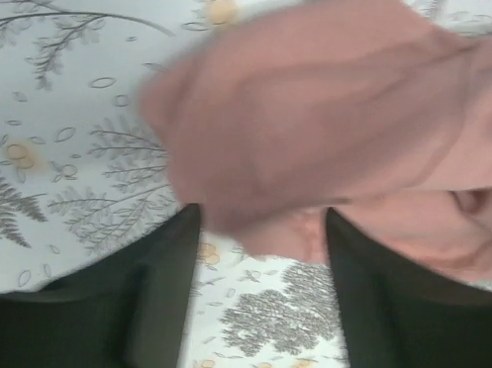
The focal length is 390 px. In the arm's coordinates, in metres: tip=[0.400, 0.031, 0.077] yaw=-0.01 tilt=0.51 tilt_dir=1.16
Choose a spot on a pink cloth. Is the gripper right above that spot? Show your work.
Pink cloth: at (443, 138)
Going straight down, the gripper lands at: (240, 163)
Gap right in the picture ≈ 0.094 m
Gap up in the picture ≈ 0.014 m
Picture right, in the arm's axes = (cos(yaw), sin(yaw)) = (cos(-0.01), sin(-0.01)) = (1.000, -0.010)
Picture up, in the arm's axes = (-sin(yaw), cos(yaw)) = (0.010, 1.000)
Move = gap right · picture right + gap up · picture up = 0.094 · (1.000, -0.010) + 0.014 · (0.010, 1.000) = (0.094, 0.013) m
Goal = tip + move = (0.400, 0.031) + (0.094, 0.013) = (0.494, 0.044) m
Length of the move = √(0.094² + 0.013²) = 0.095 m
Lined up (within 0.02 m)? 0.095 ≥ 0.02, so no
